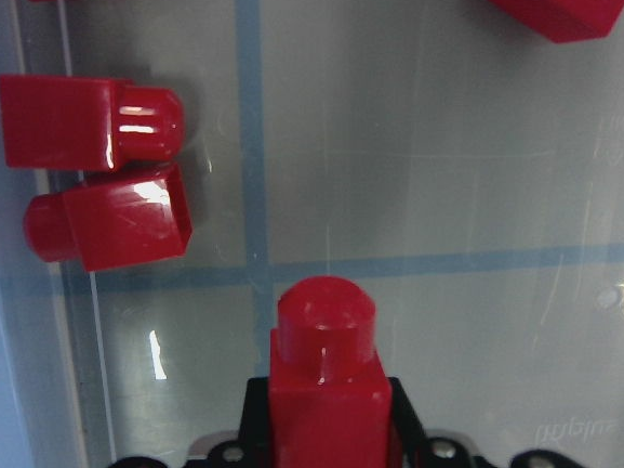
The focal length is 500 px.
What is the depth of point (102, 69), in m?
0.20
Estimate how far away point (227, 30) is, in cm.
19.8
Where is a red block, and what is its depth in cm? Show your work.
Location: (330, 391)
Endpoints: (269, 381), (387, 381)
Apparent size = 387 − 269 = 118 px
Real size ≈ 3.1 cm
Distance from the camera = focal length × real size / apparent size = 500 × 3.1 / 118 = 13.1 cm
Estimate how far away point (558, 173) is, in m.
0.23
